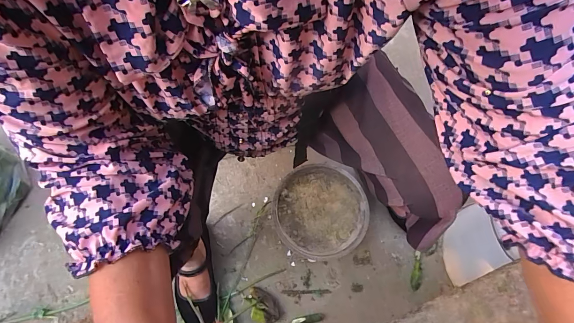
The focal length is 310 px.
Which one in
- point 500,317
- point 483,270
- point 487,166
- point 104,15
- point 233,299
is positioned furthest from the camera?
point 233,299

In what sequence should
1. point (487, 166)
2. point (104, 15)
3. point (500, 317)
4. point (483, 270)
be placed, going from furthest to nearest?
point (483, 270)
point (500, 317)
point (487, 166)
point (104, 15)

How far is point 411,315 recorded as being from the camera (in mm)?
335

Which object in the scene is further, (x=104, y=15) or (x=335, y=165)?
(x=335, y=165)

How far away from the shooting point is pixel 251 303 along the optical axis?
71.1cm

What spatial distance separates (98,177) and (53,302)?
2.153ft

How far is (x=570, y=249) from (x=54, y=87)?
36.4 centimetres

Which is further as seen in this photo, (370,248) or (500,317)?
(370,248)

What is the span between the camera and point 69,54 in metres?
0.217

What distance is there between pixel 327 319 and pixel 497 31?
0.696 meters

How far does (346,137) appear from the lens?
0.455m

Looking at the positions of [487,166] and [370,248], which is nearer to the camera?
[487,166]

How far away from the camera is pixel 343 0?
21.2 cm

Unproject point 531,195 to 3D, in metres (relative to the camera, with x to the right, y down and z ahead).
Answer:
(0.176, 0.025, 0.224)

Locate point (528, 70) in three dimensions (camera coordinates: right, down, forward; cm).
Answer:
(14.2, -5.3, 18.3)

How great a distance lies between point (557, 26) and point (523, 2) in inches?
0.92

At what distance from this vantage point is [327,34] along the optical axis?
243mm

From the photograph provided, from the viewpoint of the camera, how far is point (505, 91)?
0.196 metres

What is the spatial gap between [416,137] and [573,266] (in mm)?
210

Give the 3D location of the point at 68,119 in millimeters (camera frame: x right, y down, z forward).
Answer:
(-172, -34, 245)

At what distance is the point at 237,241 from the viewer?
772mm

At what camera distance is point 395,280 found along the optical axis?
0.748 metres

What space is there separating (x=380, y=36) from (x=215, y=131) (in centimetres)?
26.2
